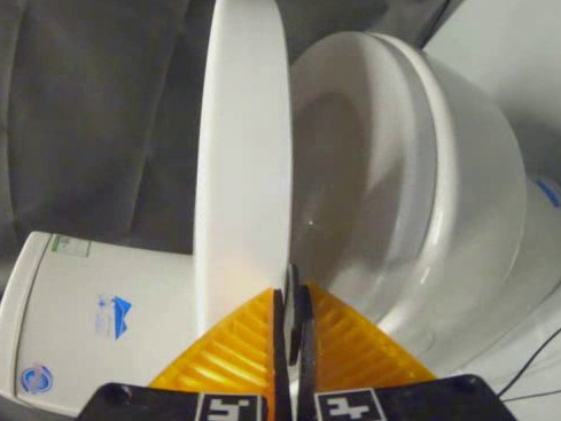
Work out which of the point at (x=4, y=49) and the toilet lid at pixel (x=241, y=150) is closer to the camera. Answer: the toilet lid at pixel (x=241, y=150)
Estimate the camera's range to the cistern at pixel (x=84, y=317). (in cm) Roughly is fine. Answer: 47 cm
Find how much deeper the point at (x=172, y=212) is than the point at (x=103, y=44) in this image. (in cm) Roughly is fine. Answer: 45 cm
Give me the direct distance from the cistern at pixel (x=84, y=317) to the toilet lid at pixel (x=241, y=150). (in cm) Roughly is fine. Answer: 47 cm
